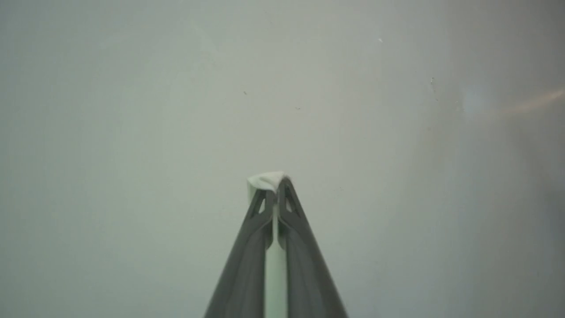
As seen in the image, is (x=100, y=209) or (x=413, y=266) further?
(x=413, y=266)

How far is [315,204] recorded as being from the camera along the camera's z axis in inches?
12.68

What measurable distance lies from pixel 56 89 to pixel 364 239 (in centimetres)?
43.0

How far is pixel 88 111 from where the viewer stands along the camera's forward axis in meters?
0.245

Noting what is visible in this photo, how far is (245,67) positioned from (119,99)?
163 mm

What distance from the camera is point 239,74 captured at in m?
0.308

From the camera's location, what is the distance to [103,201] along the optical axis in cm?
24.1

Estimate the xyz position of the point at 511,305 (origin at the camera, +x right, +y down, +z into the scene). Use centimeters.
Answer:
(36.5, 24.1, 31.2)

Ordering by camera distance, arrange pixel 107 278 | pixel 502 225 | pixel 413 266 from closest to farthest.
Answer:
pixel 107 278 < pixel 413 266 < pixel 502 225

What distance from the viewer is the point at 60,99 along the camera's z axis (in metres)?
0.238

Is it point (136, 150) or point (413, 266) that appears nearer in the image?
point (136, 150)

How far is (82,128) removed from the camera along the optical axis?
0.794 ft

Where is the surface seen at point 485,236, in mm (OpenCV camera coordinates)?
(330, 134, 333)

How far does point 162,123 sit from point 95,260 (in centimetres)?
17.1

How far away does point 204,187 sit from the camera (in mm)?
276

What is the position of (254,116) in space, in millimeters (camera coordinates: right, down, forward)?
(-37, -53, 311)

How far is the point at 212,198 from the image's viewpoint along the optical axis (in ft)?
0.906

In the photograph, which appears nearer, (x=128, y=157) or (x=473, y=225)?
(x=128, y=157)

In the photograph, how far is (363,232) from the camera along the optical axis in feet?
1.024

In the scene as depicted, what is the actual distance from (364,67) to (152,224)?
1.313ft

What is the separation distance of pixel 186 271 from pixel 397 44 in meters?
0.500

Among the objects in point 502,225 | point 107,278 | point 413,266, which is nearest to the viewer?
point 107,278

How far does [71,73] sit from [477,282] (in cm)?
62.0
